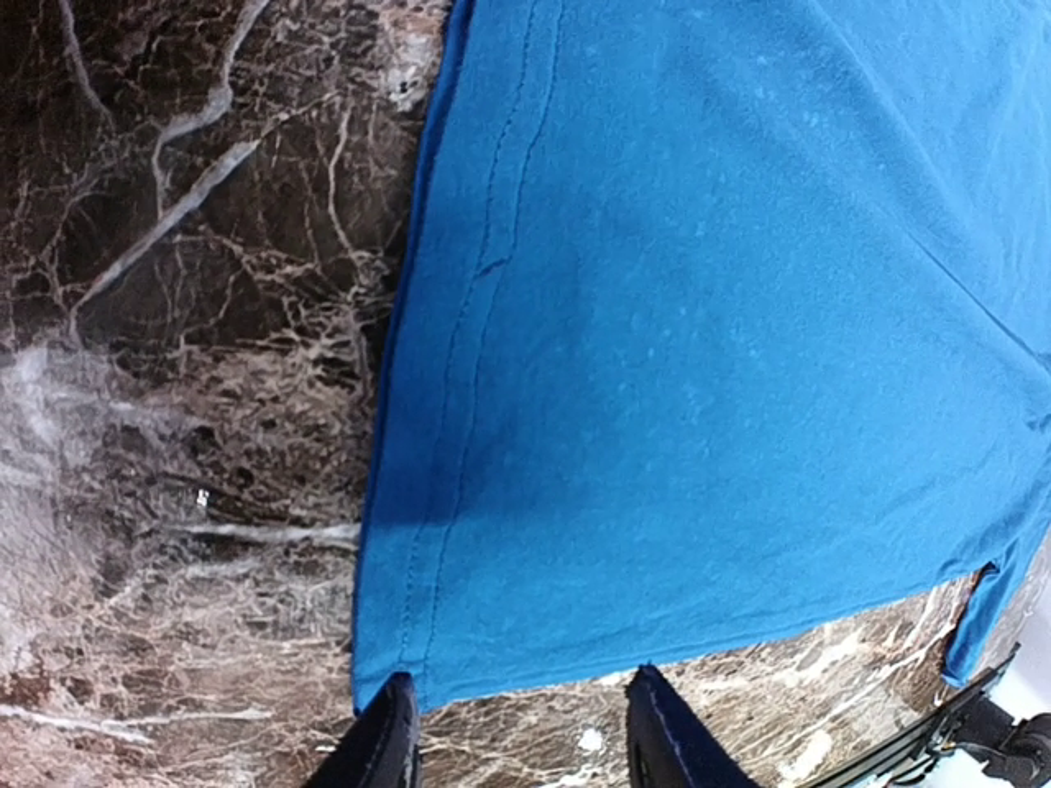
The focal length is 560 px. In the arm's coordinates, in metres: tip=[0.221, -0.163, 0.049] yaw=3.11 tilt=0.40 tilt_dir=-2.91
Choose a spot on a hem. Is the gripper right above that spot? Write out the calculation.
Hem: pixel (493, 655)
Going straight down, the gripper lands at: (462, 584)
Gap right in the picture ≈ 0.007 m
Gap up in the picture ≈ -0.026 m
Picture right, in the arm's axes = (cos(yaw), sin(yaw)) = (cos(3.11), sin(3.11)) = (-1.000, 0.032)
Picture up, in the arm's axes = (-sin(yaw), cos(yaw)) = (-0.032, -1.000)
Move = gap right · picture right + gap up · picture up = 0.007 · (-1.000, 0.032) + (-0.026) · (-0.032, -1.000) = (-0.006, 0.026) m
Goal = tip + move = (0.221, -0.163) + (-0.006, 0.026) = (0.215, -0.137) m
Distance to move = √((-0.006)² + 0.026²) = 0.027 m
Lined up (within 0.02 m)? 0.027 ≥ 0.02, so no
